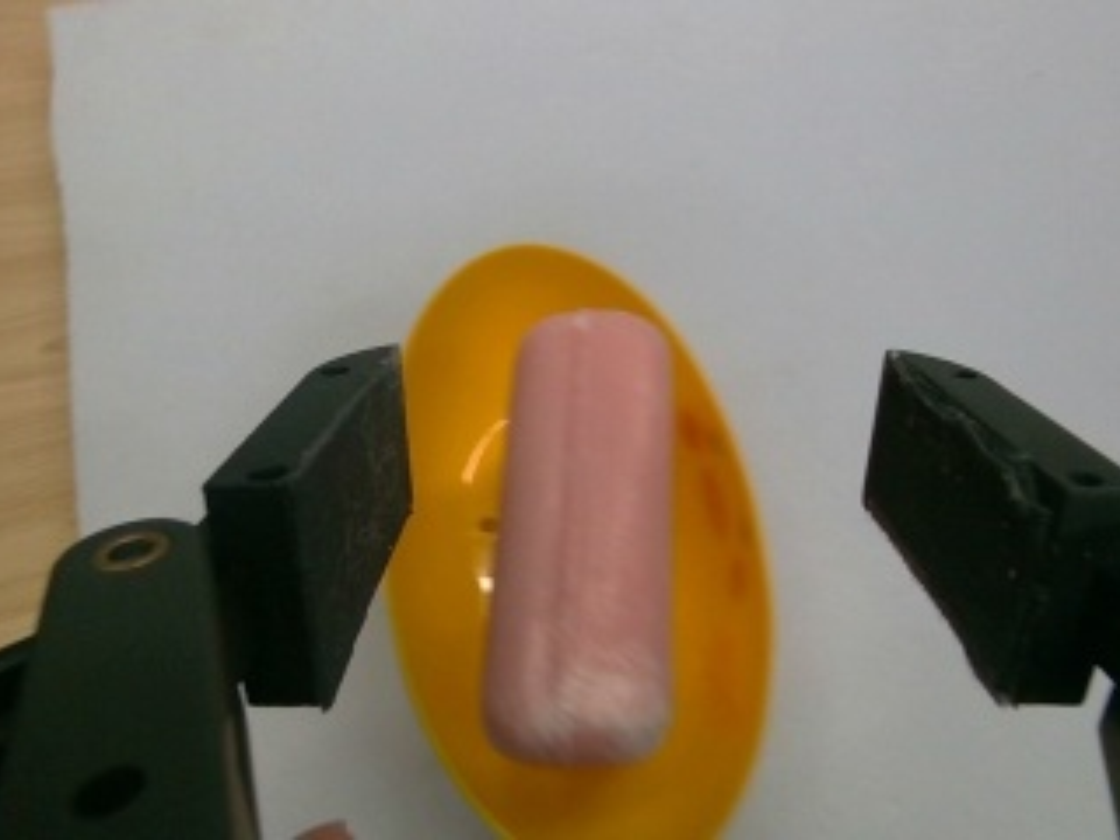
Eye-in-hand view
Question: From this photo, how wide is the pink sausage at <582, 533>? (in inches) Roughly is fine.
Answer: About 1 in

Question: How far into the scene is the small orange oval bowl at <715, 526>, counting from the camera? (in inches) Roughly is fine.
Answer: About 6 in

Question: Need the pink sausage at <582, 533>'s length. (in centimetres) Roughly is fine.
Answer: About 7 cm

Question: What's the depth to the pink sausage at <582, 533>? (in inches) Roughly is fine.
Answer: About 4 in

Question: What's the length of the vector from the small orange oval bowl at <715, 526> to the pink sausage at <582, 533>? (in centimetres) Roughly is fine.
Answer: About 5 cm

